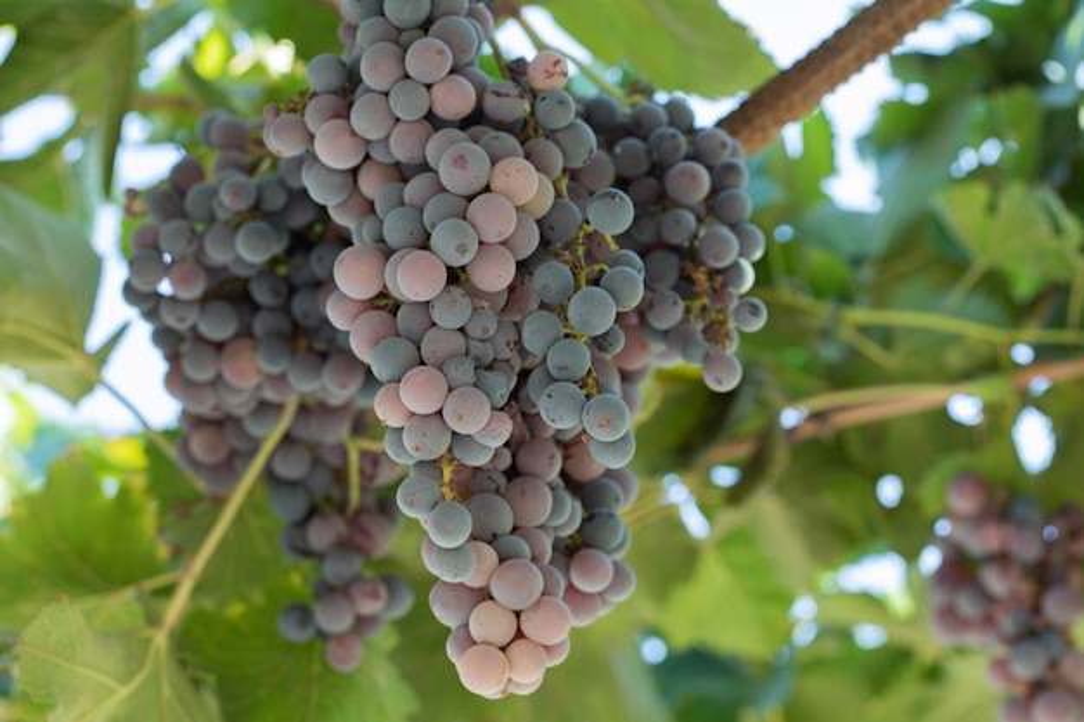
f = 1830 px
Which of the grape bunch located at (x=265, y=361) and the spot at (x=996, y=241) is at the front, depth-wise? the grape bunch located at (x=265, y=361)
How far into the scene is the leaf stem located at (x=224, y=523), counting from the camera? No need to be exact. 687 mm
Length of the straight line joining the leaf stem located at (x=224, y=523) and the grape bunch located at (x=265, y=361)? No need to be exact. 87 mm
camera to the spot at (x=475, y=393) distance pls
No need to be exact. 505 mm
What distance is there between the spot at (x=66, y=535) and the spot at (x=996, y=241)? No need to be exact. 447 mm
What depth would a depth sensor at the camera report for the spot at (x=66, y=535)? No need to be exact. 741 mm
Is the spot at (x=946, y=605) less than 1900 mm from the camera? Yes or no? yes
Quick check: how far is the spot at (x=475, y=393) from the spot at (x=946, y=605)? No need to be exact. 443 mm
